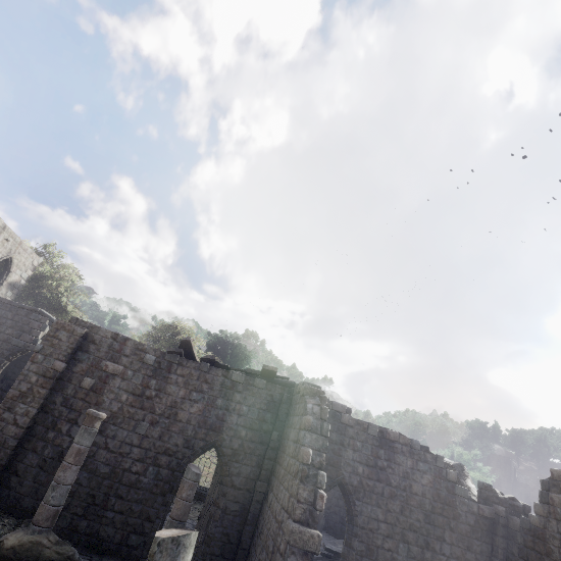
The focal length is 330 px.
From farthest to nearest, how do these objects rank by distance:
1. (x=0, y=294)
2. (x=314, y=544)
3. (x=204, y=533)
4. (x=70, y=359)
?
(x=0, y=294) → (x=70, y=359) → (x=204, y=533) → (x=314, y=544)

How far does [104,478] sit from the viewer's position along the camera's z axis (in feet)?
38.7

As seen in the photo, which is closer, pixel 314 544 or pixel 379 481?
pixel 314 544

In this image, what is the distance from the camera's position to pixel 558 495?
39.1 feet

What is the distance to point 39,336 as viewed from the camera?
19236 mm

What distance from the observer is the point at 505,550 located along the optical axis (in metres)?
13.1

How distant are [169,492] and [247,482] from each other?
2.87m

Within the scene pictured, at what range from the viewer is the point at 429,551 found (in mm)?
12926

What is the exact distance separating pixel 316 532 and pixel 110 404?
9.08 m

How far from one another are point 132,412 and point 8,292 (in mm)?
18265

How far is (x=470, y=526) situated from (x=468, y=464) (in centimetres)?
5733

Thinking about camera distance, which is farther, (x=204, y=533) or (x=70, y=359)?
(x=70, y=359)

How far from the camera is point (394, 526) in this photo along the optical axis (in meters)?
13.0

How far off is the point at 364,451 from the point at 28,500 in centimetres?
1261

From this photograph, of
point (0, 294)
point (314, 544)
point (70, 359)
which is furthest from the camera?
point (0, 294)

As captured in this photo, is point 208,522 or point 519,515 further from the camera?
point 519,515

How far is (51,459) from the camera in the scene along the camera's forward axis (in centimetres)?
1167

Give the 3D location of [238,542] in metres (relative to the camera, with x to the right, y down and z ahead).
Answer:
(-1.55, 9.42, 11.80)

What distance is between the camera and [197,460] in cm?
2765

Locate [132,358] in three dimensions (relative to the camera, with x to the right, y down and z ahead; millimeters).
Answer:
(-6298, 3323, 13595)

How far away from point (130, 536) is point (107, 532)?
2.52 feet

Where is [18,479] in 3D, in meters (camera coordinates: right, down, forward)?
(-9.28, 7.08, 11.31)

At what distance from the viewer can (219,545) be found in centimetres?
1166
